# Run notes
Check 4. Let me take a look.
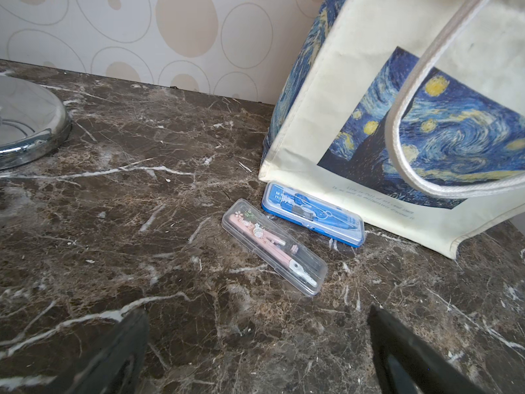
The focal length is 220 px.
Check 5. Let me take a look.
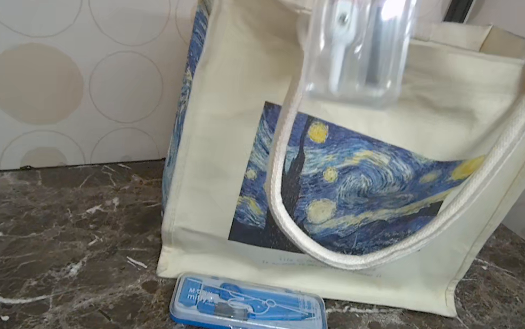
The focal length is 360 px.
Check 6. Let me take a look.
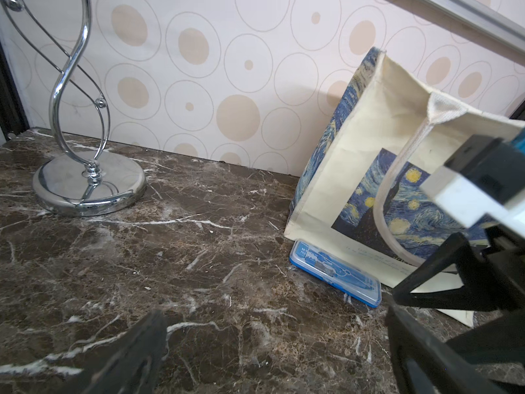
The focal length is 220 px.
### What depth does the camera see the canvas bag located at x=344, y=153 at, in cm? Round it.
30

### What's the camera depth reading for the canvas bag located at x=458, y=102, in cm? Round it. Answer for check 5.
28

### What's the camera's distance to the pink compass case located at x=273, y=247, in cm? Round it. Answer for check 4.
26

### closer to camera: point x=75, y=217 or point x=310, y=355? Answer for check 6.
point x=310, y=355

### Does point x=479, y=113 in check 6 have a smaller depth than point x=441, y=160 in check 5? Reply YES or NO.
YES

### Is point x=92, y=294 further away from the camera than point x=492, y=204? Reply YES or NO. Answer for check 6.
YES

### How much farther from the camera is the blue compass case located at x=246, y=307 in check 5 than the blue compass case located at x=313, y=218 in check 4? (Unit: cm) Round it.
5

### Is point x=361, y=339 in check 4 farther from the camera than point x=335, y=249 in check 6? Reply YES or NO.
NO

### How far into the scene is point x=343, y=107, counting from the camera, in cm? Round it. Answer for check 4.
25

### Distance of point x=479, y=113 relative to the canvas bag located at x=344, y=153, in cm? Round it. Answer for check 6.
14

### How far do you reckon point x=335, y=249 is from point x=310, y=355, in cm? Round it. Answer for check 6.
17

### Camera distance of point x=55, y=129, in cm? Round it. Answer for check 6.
30

